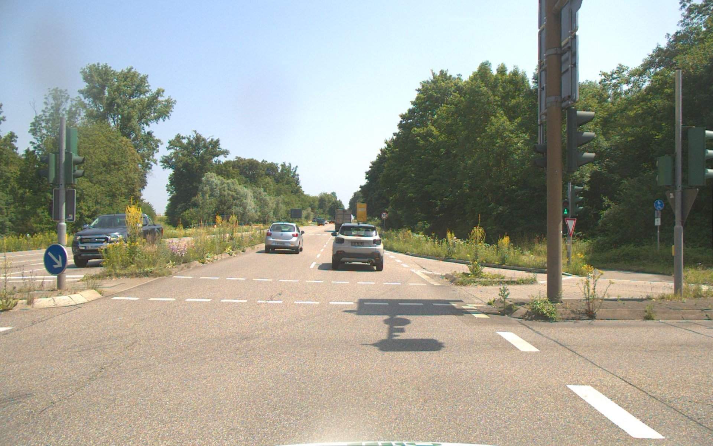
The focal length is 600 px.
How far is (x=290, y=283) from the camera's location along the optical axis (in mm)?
15848

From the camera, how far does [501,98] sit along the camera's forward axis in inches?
1567

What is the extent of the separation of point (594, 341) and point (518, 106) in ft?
106

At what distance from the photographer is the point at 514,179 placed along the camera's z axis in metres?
38.0

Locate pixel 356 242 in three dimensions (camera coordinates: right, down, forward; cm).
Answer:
(-20, 73, 1952)

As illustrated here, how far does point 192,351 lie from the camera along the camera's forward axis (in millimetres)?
7346

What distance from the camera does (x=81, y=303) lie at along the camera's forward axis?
428 inches

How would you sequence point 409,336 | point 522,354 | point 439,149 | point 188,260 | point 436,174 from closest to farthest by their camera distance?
point 522,354, point 409,336, point 188,260, point 436,174, point 439,149

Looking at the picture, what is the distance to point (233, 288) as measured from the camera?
14.2 metres

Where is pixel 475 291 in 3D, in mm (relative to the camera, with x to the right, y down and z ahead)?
(2801, 1698, 14853)

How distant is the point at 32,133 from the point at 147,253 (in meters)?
56.3

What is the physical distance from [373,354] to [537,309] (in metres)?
4.15

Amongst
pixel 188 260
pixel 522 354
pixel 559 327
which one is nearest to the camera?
pixel 522 354

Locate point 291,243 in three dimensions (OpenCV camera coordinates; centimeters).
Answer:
(-331, 109, 2798)

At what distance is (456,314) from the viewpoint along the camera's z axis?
10.7 m

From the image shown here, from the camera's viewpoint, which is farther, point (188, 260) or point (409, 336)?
point (188, 260)

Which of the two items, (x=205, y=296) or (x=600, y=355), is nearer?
(x=600, y=355)

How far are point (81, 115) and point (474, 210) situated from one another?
167ft

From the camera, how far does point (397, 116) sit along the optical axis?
57.4 m

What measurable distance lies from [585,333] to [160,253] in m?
12.5

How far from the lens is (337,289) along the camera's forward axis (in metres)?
14.7

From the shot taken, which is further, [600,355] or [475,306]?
[475,306]

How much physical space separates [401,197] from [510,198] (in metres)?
17.9
